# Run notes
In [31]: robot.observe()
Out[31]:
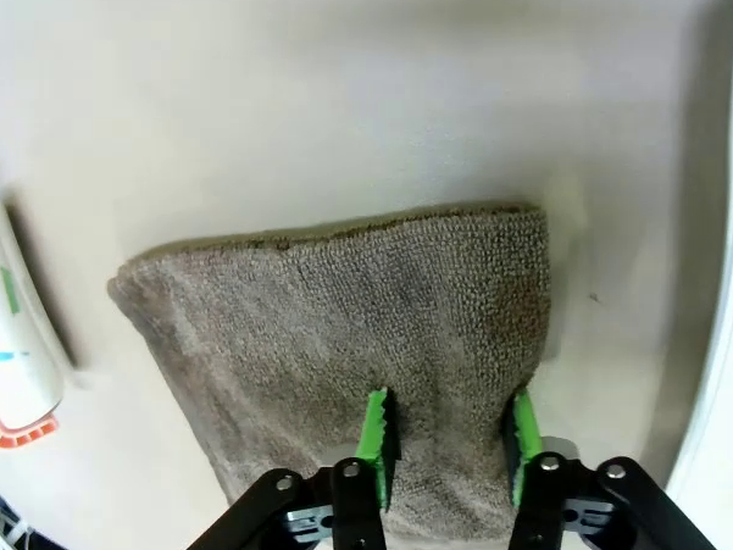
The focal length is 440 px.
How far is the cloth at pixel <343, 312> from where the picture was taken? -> 14 centimetres
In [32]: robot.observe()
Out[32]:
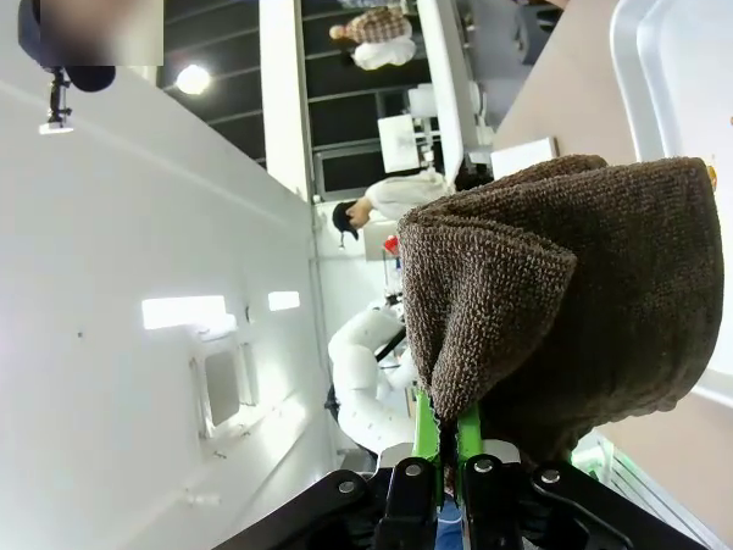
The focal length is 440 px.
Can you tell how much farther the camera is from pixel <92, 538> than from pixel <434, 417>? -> 137 centimetres
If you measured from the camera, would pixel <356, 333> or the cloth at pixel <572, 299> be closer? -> the cloth at pixel <572, 299>
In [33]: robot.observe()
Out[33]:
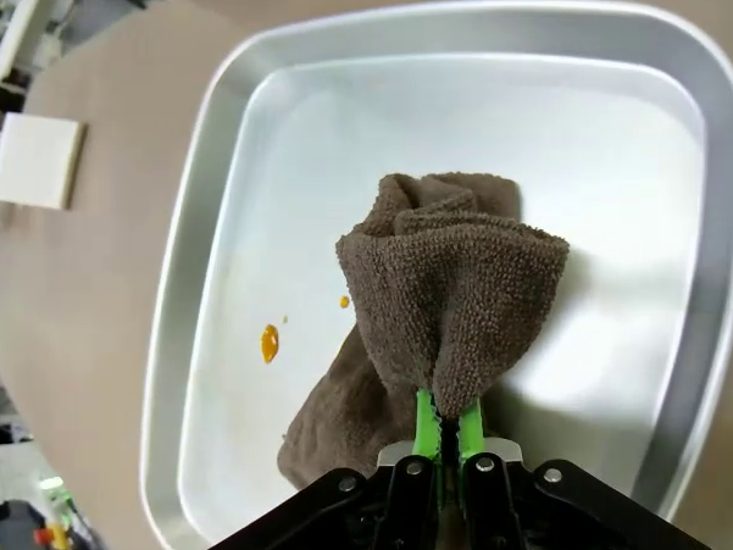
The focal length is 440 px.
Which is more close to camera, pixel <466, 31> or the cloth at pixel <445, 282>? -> the cloth at pixel <445, 282>
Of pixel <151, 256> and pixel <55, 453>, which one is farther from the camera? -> pixel <55, 453>
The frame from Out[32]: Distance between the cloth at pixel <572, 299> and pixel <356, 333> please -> 98 centimetres
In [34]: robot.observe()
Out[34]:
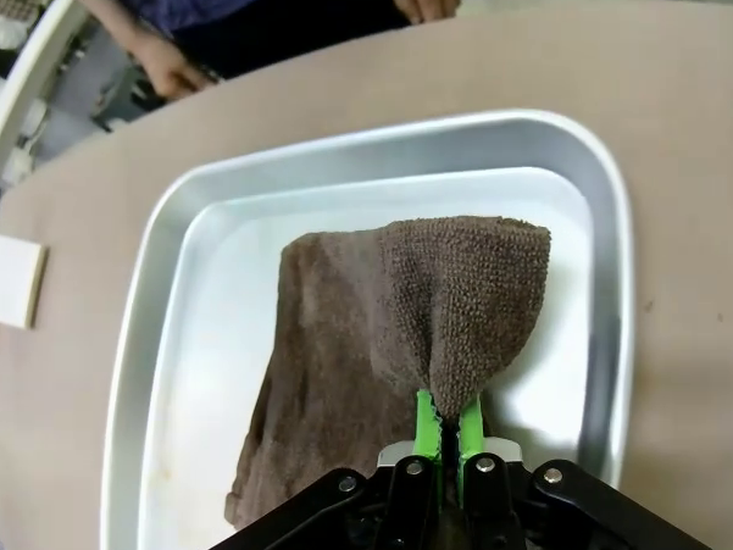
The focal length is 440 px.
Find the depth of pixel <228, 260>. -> 27 centimetres
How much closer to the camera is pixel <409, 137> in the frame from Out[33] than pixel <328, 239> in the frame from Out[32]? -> 556 centimetres
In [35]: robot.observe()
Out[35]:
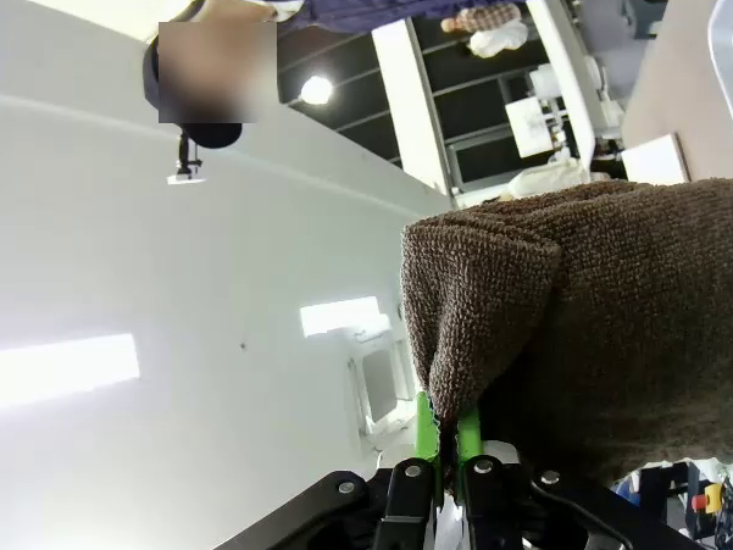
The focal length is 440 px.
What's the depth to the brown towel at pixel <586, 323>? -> 12 centimetres
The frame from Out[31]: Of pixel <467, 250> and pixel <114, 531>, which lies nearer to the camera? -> pixel <467, 250>
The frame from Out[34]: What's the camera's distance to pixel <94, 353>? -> 33 centimetres
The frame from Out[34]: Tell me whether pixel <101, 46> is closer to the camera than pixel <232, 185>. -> nope
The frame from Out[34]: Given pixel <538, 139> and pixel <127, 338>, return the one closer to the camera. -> pixel <538, 139>
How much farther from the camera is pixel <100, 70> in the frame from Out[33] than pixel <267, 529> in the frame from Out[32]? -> 35 centimetres
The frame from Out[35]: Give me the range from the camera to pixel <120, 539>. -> 127 centimetres
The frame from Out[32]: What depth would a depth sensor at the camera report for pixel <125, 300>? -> 214 centimetres
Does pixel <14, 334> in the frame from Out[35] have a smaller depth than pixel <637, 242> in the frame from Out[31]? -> nope
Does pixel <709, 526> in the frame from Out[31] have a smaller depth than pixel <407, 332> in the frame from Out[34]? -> nope
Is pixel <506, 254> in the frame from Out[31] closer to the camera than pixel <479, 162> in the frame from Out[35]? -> yep
